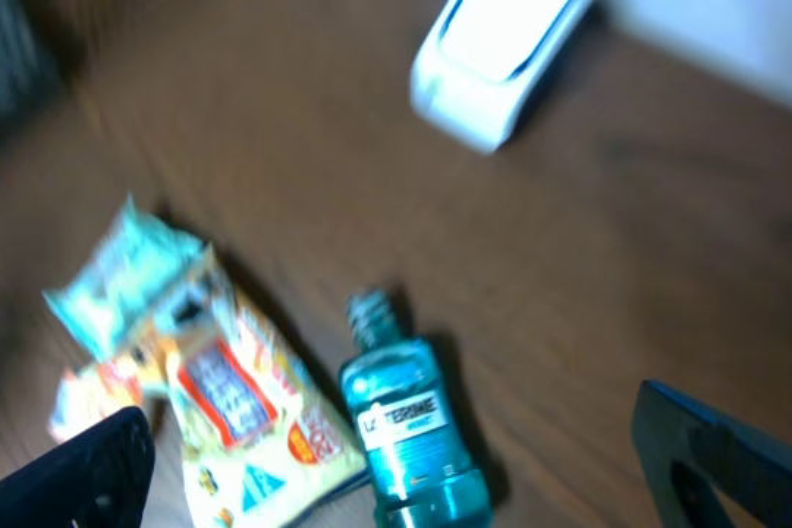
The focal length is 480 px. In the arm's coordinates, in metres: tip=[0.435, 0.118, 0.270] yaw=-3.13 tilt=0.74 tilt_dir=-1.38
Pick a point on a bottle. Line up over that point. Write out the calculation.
Bottle: at (411, 431)
Spot straight below the gripper: (437, 416)
Gap right in the image ~ -0.018 m
Gap up in the image ~ -0.011 m
Image right, in the arm's axes = (cos(yaw), sin(yaw)) = (cos(-3.13), sin(-3.13)) = (-1.000, -0.012)
Image up, in the arm's axes = (-sin(yaw), cos(yaw)) = (0.012, -1.000)
Move = gap right * image right + gap up * image up = -0.018 * (-1.000, -0.012) + (-0.011) * (0.012, -1.000) = (0.018, 0.011) m
Target = tip + move = (0.435, 0.118) + (0.018, 0.011) = (0.453, 0.129) m
Distance to move = sqrt(0.018**2 + 0.011**2) = 0.021 m
Lined up before the move (within 0.02 m)? 0.021 >= 0.02, so no
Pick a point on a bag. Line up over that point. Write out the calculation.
Bag: at (242, 411)
Spot straight below the gripper: (437, 416)
Gap right in the image ~ -0.142 m
Gap up in the image ~ 0.002 m
Image right, in the arm's axes = (cos(yaw), sin(yaw)) = (cos(-3.13), sin(-3.13)) = (-1.000, -0.012)
Image up, in the arm's axes = (-sin(yaw), cos(yaw)) = (0.012, -1.000)
Move = gap right * image right + gap up * image up = -0.142 * (-1.000, -0.012) + 0.002 * (0.012, -1.000) = (0.142, 0.000) m
Target = tip + move = (0.435, 0.118) + (0.142, 0.000) = (0.577, 0.118) m
Distance to move = sqrt(0.142**2 + 0.000**2) = 0.142 m
Lined up before the move (within 0.02 m)? 0.142 >= 0.02, so no
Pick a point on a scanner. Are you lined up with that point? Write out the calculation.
Scanner: at (500, 53)
Spot straight below the gripper: (437, 416)
Gap right in the image ~ 0.056 m
Gap up in the image ~ 0.247 m
Image right, in the arm's axes = (cos(yaw), sin(yaw)) = (cos(-3.13), sin(-3.13)) = (-1.000, -0.012)
Image up, in the arm's axes = (-sin(yaw), cos(yaw)) = (0.012, -1.000)
Move = gap right * image right + gap up * image up = 0.056 * (-1.000, -0.012) + 0.247 * (0.012, -1.000) = (-0.053, -0.248) m
Target = tip + move = (0.435, 0.118) + (-0.053, -0.248) = (0.382, -0.130) m
Distance to move = sqrt((-0.053)**2 + (-0.248)**2) = 0.254 m
Lined up (within 0.02 m)? 0.254 >= 0.02, so no
